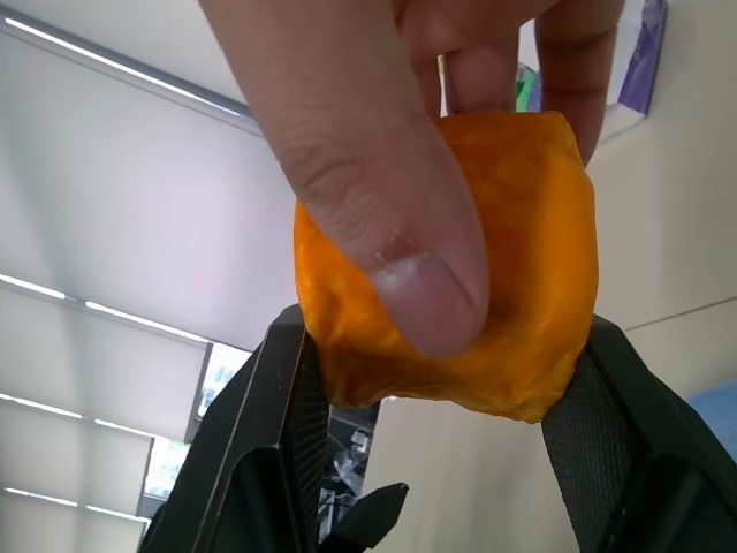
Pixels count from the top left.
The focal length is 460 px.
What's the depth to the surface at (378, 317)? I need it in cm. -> about 7.0 cm
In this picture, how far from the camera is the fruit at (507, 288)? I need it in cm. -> about 7.1 cm
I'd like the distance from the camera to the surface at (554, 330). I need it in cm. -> about 6.8 cm
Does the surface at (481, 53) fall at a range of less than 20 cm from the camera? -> yes
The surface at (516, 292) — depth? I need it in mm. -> about 70 mm
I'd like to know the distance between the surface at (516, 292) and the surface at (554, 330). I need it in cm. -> about 0.8 cm
